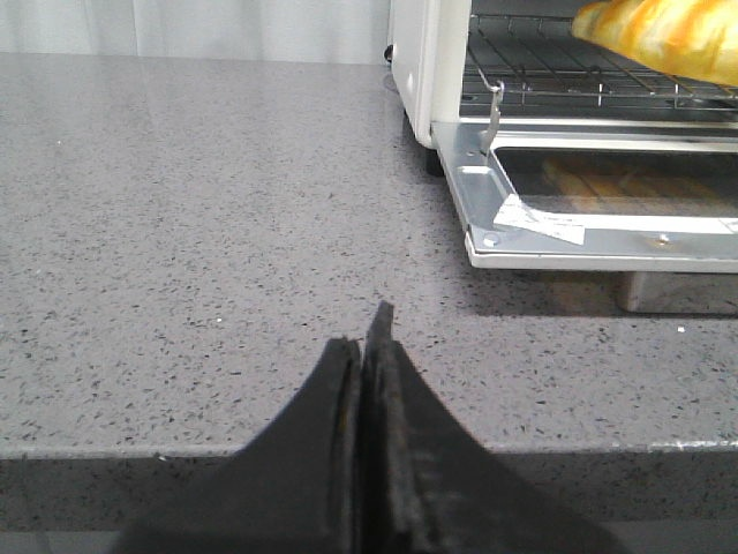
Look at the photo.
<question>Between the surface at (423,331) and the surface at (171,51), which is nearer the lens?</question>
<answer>the surface at (423,331)</answer>
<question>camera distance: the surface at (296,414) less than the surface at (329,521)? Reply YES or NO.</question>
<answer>NO</answer>
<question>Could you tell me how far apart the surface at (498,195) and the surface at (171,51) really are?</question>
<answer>0.58m</answer>
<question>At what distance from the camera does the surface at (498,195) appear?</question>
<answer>0.28m</answer>
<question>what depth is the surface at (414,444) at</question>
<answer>0.08m</answer>
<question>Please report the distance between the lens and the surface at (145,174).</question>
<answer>0.38m</answer>
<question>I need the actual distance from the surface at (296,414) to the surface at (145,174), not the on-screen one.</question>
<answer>0.34m</answer>
